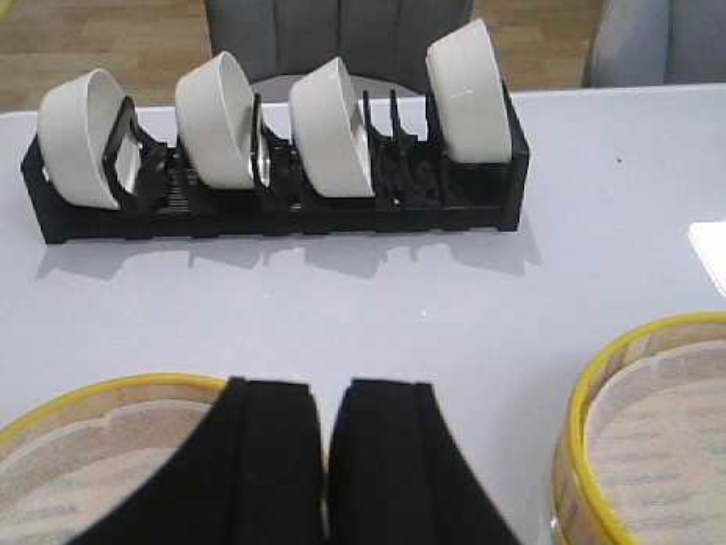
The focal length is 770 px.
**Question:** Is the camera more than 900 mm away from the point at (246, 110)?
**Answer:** No

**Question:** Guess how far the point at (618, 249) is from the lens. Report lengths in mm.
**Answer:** Approximately 639 mm.

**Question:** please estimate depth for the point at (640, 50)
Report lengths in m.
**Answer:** Maybe 0.901 m.

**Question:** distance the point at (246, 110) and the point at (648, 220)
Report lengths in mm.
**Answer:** About 356 mm, straight-line.

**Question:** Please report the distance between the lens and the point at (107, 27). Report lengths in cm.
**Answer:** About 283.2 cm.

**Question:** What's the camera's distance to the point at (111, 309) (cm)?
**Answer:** It's roughly 58.3 cm from the lens.

